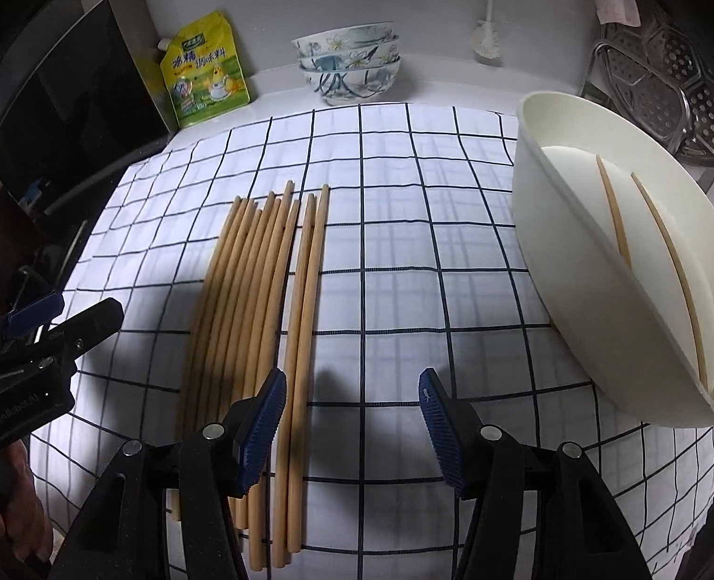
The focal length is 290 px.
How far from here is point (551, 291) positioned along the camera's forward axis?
0.13 m

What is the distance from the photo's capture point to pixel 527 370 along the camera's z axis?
13.6 cm

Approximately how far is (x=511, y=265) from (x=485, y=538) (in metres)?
0.17

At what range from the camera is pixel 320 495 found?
0.11 meters

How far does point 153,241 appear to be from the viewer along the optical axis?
213 millimetres

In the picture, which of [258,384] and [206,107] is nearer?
[258,384]

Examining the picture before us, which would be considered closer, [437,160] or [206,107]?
[437,160]

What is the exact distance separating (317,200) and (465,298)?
0.421 feet

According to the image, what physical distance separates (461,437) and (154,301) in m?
0.22

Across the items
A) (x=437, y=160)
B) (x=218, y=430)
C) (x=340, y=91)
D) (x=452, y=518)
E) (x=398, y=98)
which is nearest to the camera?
(x=218, y=430)

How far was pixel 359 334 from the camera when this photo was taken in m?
0.15

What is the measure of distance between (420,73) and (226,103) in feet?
0.96

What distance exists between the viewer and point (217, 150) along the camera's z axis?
262 mm

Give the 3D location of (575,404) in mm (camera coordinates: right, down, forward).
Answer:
(127, 63, 122)

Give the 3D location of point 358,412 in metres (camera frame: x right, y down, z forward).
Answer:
(0.001, 0.060, 0.134)

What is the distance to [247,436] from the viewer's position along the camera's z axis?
0.07m

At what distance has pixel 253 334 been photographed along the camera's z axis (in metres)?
0.16

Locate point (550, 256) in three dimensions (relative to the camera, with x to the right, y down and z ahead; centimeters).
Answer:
(9.7, -1.8, 12.1)

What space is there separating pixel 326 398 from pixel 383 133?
235mm

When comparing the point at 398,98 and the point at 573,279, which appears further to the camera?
the point at 398,98

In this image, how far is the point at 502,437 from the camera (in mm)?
70

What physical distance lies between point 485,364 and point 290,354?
0.10 meters

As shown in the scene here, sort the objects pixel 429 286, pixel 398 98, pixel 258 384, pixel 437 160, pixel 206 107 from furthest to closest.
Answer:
1. pixel 206 107
2. pixel 398 98
3. pixel 437 160
4. pixel 429 286
5. pixel 258 384
